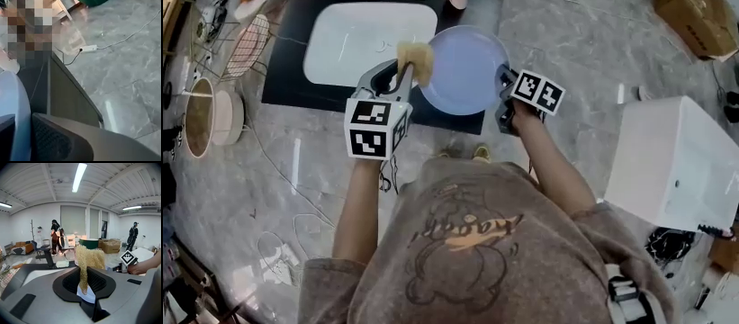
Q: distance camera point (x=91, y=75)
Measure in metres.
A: 1.16 m
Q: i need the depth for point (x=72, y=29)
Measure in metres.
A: 1.83 m
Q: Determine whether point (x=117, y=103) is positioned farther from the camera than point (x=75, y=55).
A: no
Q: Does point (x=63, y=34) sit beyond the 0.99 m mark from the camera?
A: yes
